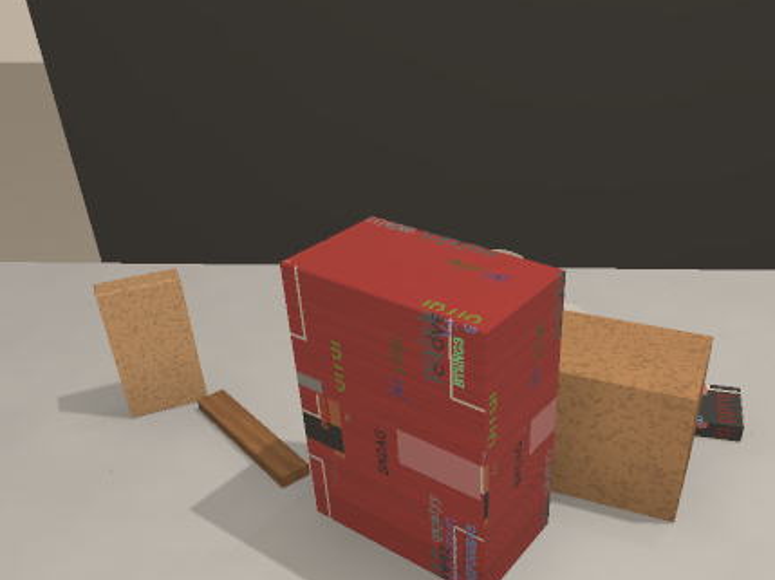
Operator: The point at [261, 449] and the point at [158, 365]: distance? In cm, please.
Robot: ~8.5 cm.
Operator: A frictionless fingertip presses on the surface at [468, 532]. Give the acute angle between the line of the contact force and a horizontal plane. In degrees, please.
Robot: ~0 degrees.
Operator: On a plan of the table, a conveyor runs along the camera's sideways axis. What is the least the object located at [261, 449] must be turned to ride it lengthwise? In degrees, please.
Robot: ~53 degrees.
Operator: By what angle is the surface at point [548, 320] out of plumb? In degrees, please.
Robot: ~0 degrees.
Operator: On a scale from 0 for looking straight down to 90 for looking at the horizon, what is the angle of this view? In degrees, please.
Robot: ~62 degrees.
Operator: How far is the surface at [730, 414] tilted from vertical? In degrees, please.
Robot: ~89 degrees.
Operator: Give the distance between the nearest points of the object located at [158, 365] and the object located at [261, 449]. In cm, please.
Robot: ~0.6 cm.
